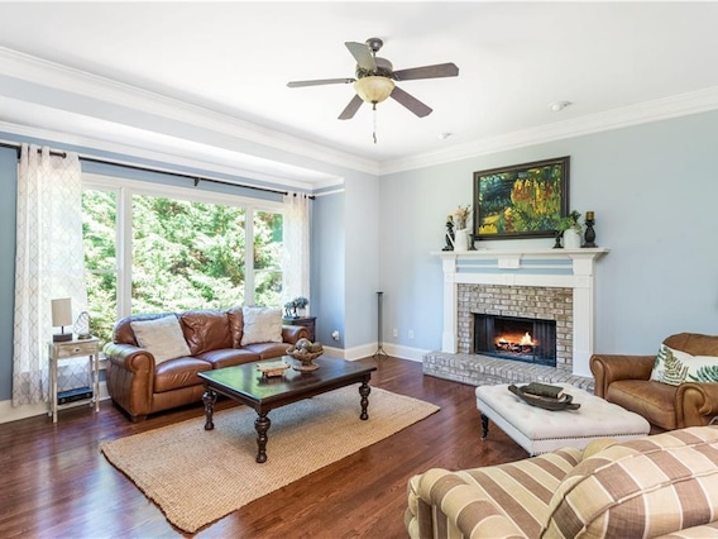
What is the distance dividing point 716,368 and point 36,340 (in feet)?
18.6

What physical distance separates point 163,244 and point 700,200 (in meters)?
5.58

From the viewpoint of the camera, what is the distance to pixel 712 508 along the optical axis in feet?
2.51

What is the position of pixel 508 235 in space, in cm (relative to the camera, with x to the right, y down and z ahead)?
(184, -41, 464)

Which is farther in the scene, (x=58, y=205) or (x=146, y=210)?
(x=146, y=210)

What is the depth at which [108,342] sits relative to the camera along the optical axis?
4.10m

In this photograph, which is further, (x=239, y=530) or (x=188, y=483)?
(x=188, y=483)

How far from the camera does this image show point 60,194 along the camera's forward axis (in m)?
3.64

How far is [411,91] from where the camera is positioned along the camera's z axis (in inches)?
135

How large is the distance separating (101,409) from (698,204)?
5896 mm

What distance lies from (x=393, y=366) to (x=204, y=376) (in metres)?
2.74

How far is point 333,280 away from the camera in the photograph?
19.0ft

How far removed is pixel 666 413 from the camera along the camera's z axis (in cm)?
271

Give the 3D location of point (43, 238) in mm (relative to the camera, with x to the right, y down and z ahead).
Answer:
(-2888, -283, 3555)

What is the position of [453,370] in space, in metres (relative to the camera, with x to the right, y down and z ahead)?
(1.14, 1.21, 4.59)

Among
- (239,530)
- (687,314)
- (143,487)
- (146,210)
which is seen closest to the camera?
(239,530)

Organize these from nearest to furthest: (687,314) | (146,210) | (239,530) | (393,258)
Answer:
1. (239,530)
2. (687,314)
3. (146,210)
4. (393,258)

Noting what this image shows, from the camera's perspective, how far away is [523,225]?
4521 mm

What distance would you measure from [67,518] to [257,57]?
3.13m

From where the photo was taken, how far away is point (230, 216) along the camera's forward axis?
5.20m

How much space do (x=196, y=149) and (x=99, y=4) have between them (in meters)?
1.94

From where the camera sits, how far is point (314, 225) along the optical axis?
6056 mm

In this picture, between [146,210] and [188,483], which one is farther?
[146,210]
